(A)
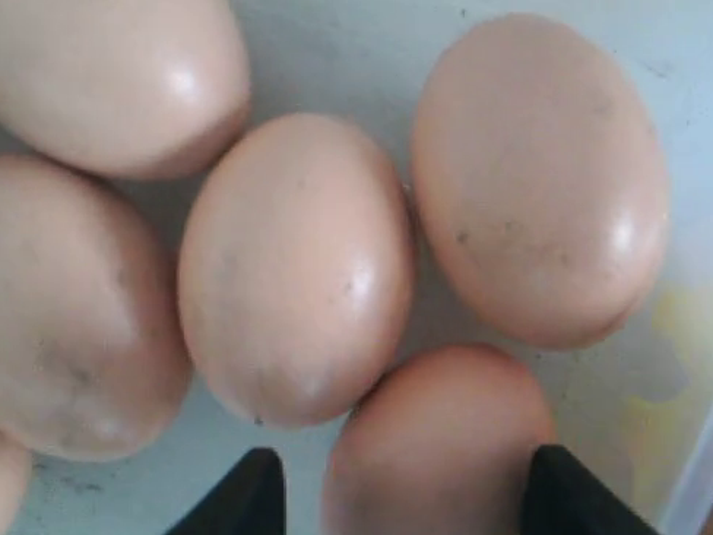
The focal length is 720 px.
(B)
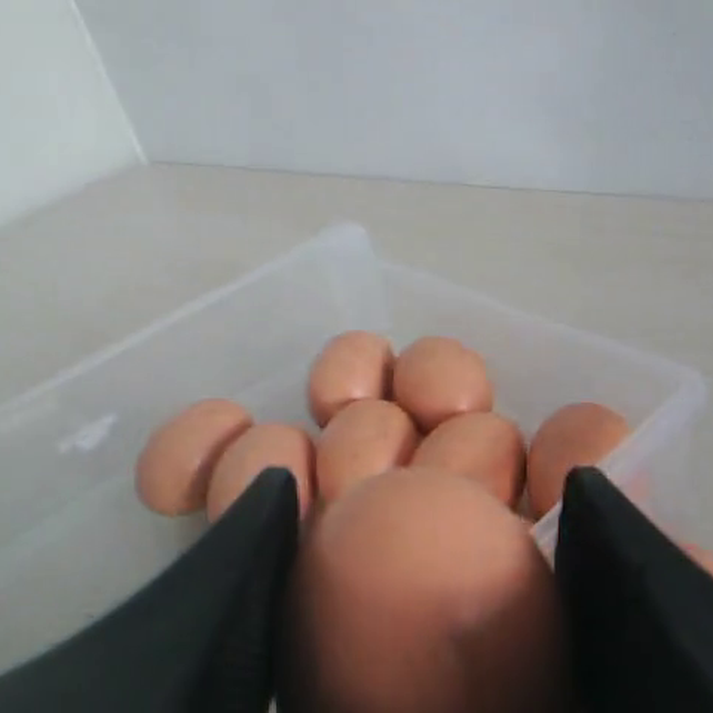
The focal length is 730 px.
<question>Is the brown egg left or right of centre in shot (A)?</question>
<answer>right</answer>
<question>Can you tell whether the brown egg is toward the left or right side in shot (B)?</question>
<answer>left</answer>
